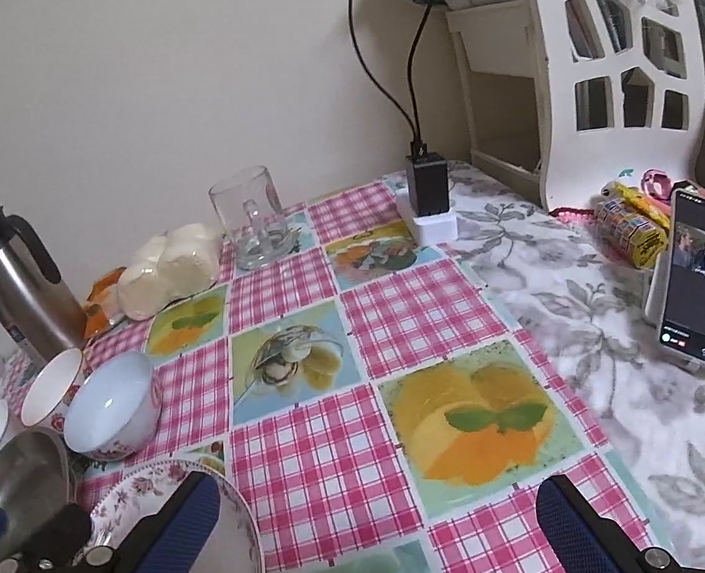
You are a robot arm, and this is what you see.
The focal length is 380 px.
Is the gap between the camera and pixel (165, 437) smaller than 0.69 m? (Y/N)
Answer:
Y.
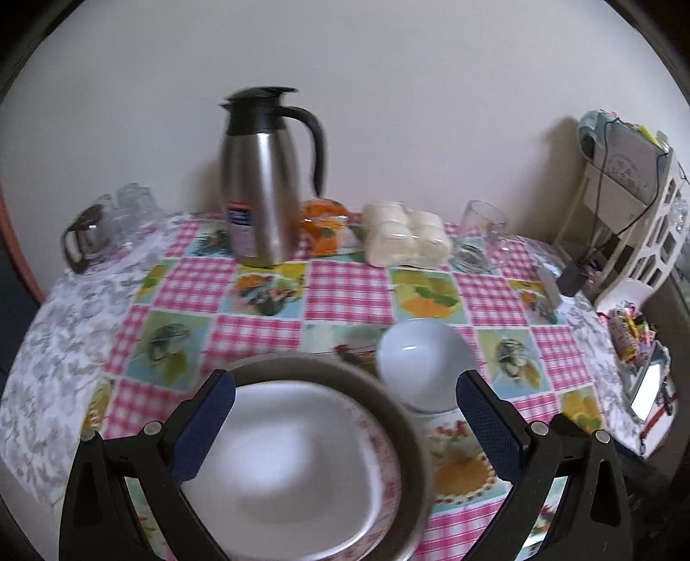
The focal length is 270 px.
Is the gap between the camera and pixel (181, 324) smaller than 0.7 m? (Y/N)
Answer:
Y.
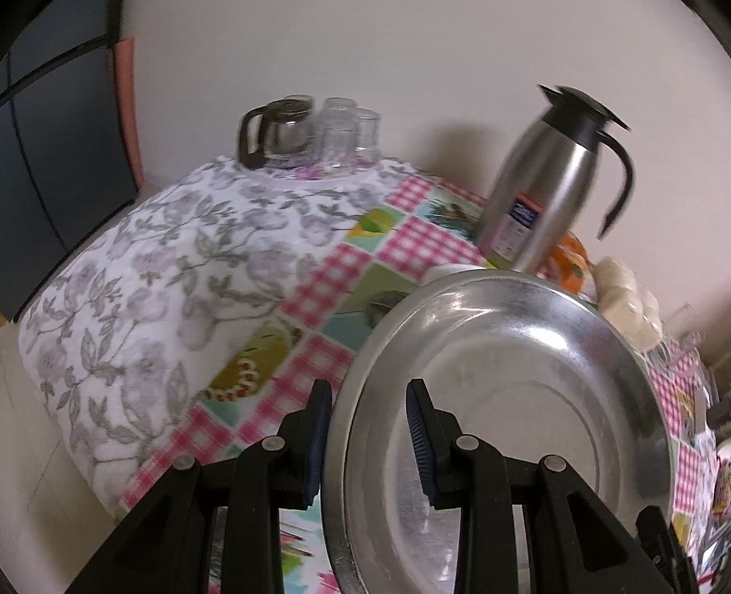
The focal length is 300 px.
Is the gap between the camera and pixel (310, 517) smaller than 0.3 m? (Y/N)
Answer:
Y.
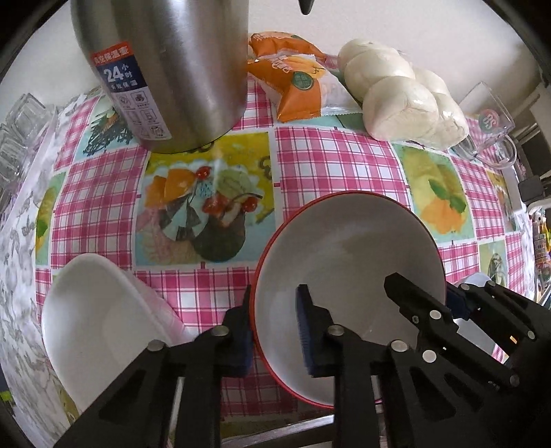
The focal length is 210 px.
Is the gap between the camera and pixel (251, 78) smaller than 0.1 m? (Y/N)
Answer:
N.
